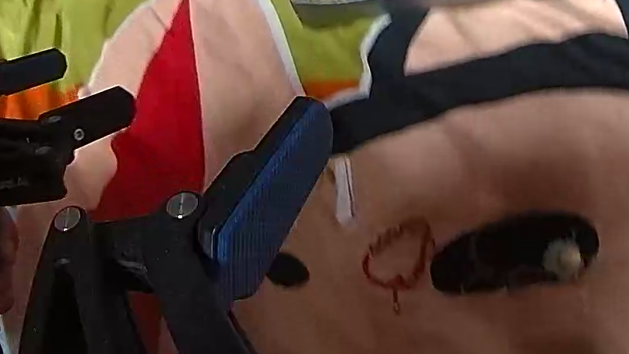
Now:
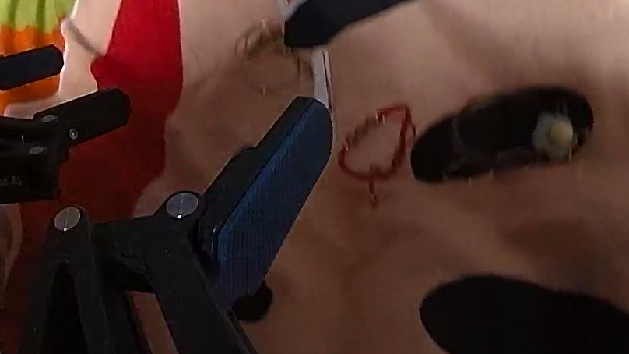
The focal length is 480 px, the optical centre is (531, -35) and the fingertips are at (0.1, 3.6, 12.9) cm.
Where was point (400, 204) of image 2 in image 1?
[422, 313]
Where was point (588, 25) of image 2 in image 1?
[599, 157]
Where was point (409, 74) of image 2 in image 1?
[429, 191]
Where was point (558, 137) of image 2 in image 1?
[566, 260]
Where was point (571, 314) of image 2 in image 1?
out of view
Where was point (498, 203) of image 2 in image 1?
[511, 317]
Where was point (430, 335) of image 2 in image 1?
out of view
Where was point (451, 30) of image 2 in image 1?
[469, 153]
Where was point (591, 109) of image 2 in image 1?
[598, 236]
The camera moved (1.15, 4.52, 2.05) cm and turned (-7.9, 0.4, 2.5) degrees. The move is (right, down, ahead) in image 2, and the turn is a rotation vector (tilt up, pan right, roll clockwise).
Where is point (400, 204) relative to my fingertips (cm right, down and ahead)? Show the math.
Same point in image 1: (422, 313)
Lens distortion: too large to triangulate
Depth by eye ~ 21.0 cm
Right of the camera ~ -6.5 cm
Down from the camera ~ 11.8 cm
From the fingertips = (right, down, depth) - fingertips = (-6.5, 11.8, 21.0) - (0.1, 3.6, 12.9) = (-6.6, 8.2, 8.1) cm
Would closing now pinch that exact spot? no
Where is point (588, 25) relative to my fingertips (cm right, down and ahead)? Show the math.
Same point in image 1: (599, 157)
Lens distortion: too large to triangulate
Depth by eye ~ 27.8 cm
Right of the camera = (x - centre x) * depth / focal length = (588 - 531) * 27.8 / 480 = 3.3 cm
Down from the camera = (y - centre y) * depth / focal length = (25 - (-35)) * 27.8 / 480 = 3.5 cm
From the fingertips = (right, down, depth) - fingertips = (3.3, 3.5, 27.8) - (0.1, 3.6, 12.9) = (3.2, -0.1, 14.9) cm
Would closing now pinch that exact spot? no
